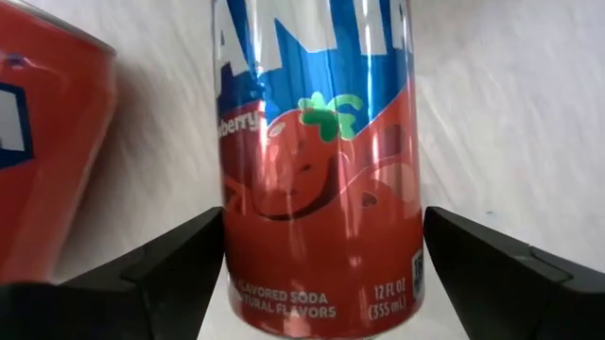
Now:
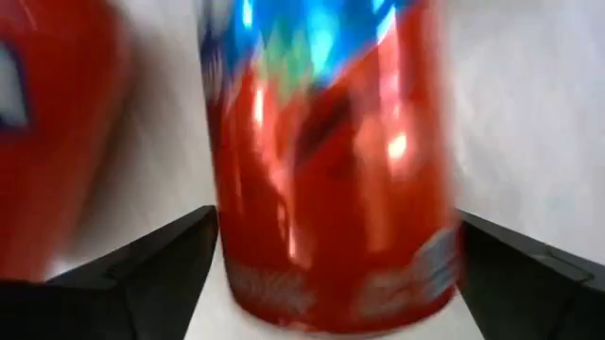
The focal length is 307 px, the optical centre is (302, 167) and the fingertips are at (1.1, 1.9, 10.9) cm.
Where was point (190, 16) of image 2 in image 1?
[171, 48]
